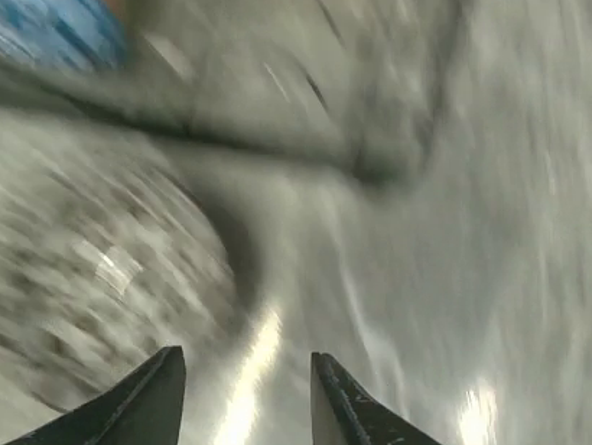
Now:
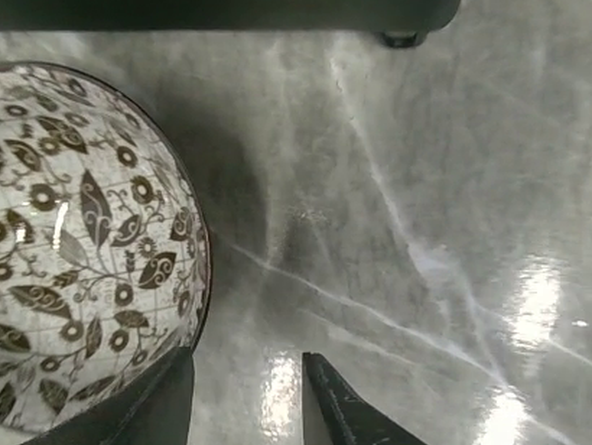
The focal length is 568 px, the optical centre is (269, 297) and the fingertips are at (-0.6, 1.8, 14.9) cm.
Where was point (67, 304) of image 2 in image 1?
[101, 326]
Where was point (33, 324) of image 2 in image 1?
[73, 336]
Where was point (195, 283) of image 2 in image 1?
[209, 327]
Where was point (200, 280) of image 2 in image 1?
[209, 329]
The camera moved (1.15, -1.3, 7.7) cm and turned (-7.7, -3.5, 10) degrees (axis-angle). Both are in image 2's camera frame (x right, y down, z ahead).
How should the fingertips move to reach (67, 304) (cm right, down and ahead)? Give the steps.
In image 1: (101, 326)
Lens distortion: small
Corrected for the turn = (101, 326) rotated by (7.7, 3.5, -10) degrees = (139, 275)
Disparity in x = 139 - 67 = 72 px
Pixels from centre = 139 - 269 = -130 px
Depth = (focal length * move right - pixels from centre * move ahead) / disparity = (568 * 1.15 - (-130) * 7.7) / 72 = (653.2 - (-1001)) / 72 = 1654.2 / 72 = 23.0 cm
Right of the camera = (x - centre x) * depth / focal length = (67 - 269) * 23.0 / 568 = -8.2 cm
Down from the camera = (y - centre y) * depth / focal length = (304 - 297) * 23.0 / 568 = 0.3 cm
From the fingertips = (right, down, depth) - fingertips = (-8.2, 0.3, 23.0) - (-0.6, 1.8, 14.9) = (-7.6, -1.5, 8.1) cm
Would the fingertips close on that exact spot? no
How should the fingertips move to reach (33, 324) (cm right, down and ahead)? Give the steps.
In image 1: (73, 336)
Lens distortion: small
Corrected for the turn = (73, 336) rotated by (7.7, 3.5, -10) degrees = (115, 290)
Disparity in x = 115 - 33 = 82 px
Pixels from centre = 115 - 269 = -154 px
Depth = (focal length * move right - pixels from centre * move ahead) / disparity = (568 * 1.15 - (-154) * 7.7) / 82 = (653.2 - (-1185.8)) / 82 = 1839 / 82 = 22.4 cm
Right of the camera = (x - centre x) * depth / focal length = (33 - 269) * 22.4 / 568 = -9.3 cm
Down from the camera = (y - centre y) * depth / focal length = (324 - 297) * 22.4 / 568 = 1.1 cm
From the fingertips = (right, down, depth) - fingertips = (-9.3, 1.1, 22.4) - (-0.6, 1.8, 14.9) = (-8.7, -0.7, 7.5) cm
Would the fingertips close on that exact spot? no
